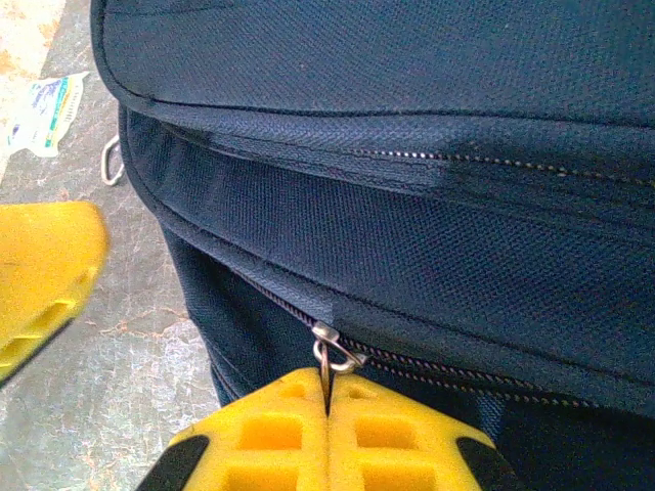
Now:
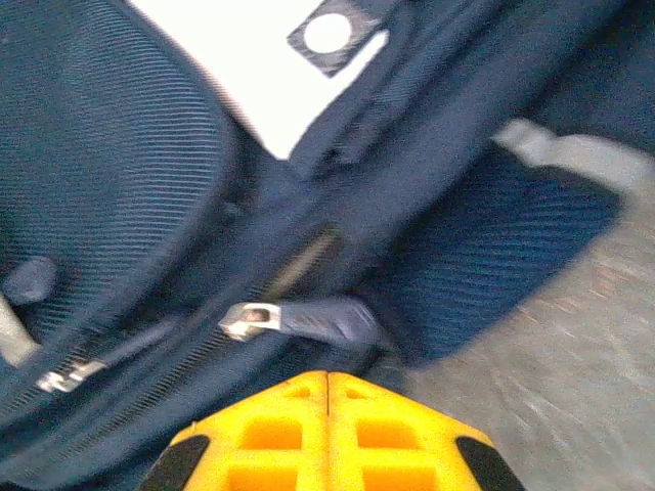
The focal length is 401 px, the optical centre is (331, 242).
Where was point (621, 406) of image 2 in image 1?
out of view
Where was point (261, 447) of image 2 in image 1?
on the gripper
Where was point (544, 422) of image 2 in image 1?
out of view
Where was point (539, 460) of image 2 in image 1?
out of view
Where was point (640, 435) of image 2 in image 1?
out of view
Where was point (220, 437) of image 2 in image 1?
on the gripper
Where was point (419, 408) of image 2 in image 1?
on the gripper
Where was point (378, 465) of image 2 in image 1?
on the gripper
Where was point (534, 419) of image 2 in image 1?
out of view
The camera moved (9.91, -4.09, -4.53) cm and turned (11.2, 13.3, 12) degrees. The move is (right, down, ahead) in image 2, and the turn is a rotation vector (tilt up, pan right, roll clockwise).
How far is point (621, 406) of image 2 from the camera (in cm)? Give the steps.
Same point in image 1: out of view, so can't triangulate
Depth by eye: about 14.4 cm
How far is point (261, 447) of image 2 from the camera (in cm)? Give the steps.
Same point in image 1: it moves with the camera, so can't triangulate
Depth by eye: about 7.3 cm
